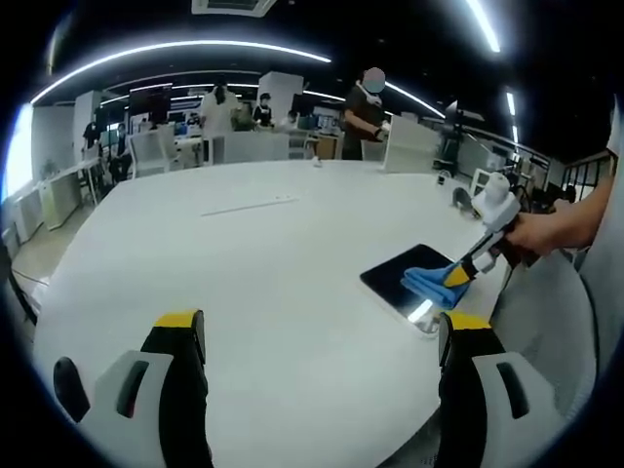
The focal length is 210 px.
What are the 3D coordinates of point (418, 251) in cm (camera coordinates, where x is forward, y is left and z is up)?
(45.9, -23.9, -4.9)

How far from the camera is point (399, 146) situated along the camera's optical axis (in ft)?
3.912

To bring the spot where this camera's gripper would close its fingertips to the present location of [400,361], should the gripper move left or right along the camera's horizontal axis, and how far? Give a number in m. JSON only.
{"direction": "right", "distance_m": 0.104}

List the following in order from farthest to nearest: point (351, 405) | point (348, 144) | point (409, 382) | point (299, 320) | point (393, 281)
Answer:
point (348, 144), point (393, 281), point (299, 320), point (409, 382), point (351, 405)

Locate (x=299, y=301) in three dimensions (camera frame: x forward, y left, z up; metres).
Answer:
(0.290, 0.030, -0.104)

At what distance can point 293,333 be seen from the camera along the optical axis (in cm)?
23.8

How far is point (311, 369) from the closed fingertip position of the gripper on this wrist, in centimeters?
12.9

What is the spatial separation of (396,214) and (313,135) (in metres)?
3.302

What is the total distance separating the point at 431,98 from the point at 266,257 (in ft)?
18.997

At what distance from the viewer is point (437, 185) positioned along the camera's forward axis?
1.306m

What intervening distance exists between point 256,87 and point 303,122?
6.412ft

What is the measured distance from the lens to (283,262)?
0.369 meters

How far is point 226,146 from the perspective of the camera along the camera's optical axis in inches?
46.68

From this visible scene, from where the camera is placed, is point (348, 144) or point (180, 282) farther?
point (348, 144)

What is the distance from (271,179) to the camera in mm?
848

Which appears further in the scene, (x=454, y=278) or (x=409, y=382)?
(x=454, y=278)

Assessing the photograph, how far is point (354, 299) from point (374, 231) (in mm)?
266

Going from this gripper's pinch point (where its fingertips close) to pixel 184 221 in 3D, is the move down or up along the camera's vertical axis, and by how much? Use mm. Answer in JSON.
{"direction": "up", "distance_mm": 73}

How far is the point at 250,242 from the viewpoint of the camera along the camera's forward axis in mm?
413

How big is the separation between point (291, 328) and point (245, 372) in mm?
88

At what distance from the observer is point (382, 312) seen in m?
0.286

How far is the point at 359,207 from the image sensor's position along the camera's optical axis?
684 mm

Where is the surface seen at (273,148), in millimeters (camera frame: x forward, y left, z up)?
(1377, 333, 587)

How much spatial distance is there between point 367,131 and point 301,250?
1.372 m

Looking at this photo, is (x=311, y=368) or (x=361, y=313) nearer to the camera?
(x=311, y=368)

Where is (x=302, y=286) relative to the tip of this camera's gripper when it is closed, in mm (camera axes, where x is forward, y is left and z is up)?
(197, 25, -38)

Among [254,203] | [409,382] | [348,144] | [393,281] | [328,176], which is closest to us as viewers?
[409,382]
